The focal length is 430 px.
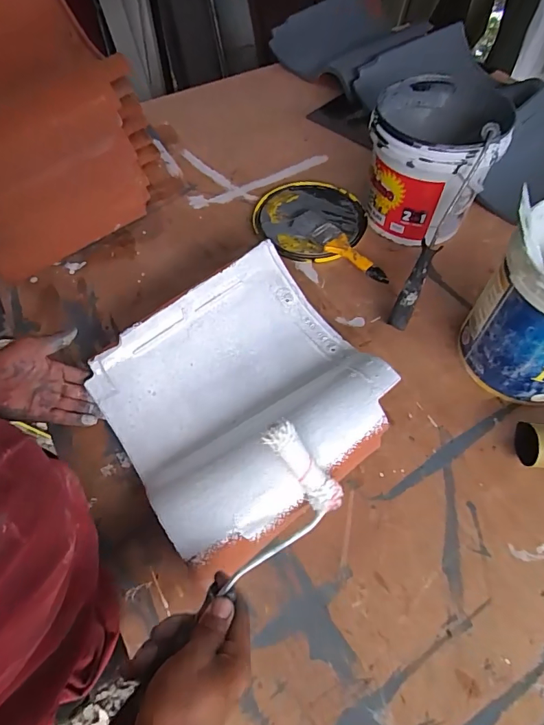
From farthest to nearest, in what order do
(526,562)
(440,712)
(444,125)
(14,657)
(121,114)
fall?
(444,125) → (121,114) → (526,562) → (440,712) → (14,657)

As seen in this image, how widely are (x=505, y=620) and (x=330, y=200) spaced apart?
2.188 ft

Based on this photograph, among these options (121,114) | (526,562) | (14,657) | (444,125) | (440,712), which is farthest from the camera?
(444,125)

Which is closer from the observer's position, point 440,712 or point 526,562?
point 440,712

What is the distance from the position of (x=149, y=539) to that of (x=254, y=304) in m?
0.333

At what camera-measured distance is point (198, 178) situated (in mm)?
843

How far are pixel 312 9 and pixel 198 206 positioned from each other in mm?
724

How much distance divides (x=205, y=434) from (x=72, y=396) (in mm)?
184

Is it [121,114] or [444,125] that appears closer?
[121,114]

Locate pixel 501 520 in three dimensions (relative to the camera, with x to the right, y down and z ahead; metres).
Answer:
(0.265, 0.183, 0.493)

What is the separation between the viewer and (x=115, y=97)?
1.959 ft

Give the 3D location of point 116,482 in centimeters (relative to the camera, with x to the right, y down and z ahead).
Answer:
(-19.2, 14.9, 52.6)

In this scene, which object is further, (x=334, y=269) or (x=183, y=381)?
(x=334, y=269)

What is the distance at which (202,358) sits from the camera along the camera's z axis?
1.898ft

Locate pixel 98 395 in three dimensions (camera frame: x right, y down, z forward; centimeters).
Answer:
(-22.4, 4.3, 55.0)

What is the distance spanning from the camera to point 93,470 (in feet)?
1.743

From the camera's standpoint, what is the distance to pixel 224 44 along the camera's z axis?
69.27 inches

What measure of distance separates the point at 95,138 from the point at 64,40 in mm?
225

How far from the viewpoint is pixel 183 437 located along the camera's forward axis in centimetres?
54.0

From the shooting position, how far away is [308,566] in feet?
1.556

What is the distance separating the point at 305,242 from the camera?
0.713 meters

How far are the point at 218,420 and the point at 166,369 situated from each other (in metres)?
0.100

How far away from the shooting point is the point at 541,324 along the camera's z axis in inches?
17.77
